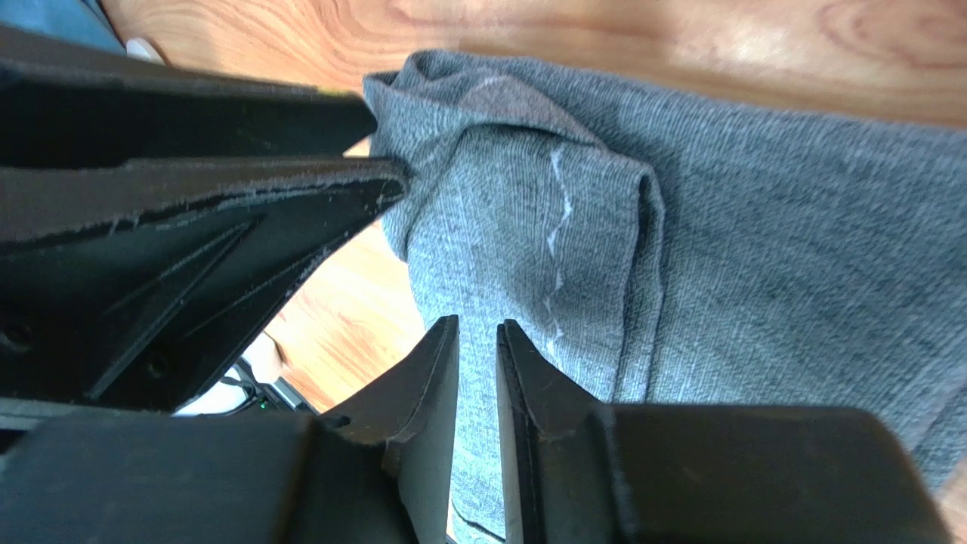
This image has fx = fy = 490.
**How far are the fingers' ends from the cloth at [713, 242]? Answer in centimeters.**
The cloth at [713, 242] is 7.1 centimeters away.

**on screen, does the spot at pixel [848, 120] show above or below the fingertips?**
The spot at pixel [848, 120] appears above the fingertips in the photo.

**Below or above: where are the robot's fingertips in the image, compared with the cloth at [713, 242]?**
The robot's fingertips appear below the cloth at [713, 242] in the image.

